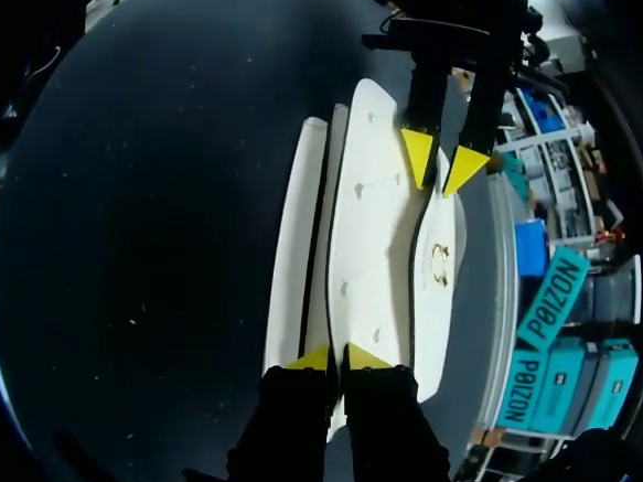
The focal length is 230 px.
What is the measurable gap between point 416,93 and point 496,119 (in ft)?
0.182

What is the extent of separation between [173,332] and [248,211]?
0.080m

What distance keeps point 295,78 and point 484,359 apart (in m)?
0.523

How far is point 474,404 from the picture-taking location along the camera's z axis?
0.306m

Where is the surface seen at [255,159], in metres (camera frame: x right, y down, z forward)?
(-0.042, -0.051, 0.136)

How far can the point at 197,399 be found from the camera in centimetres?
9.6

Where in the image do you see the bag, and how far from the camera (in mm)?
(370, 235), 125 mm

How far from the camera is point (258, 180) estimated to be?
13.6 centimetres

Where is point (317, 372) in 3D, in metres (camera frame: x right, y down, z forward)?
(-0.002, 0.047, 0.074)

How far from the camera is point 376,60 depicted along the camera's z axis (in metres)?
0.235

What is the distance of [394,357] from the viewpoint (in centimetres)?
12.6

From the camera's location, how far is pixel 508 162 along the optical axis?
156.2 centimetres

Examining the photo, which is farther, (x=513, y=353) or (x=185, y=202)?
(x=513, y=353)

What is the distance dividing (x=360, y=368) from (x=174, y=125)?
6.30 inches

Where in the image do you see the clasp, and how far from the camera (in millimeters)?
[441, 258], 157 millimeters

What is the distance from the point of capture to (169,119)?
105mm

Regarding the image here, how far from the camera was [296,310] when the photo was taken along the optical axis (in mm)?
136

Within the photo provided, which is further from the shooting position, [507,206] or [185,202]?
[507,206]

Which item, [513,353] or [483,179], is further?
[513,353]
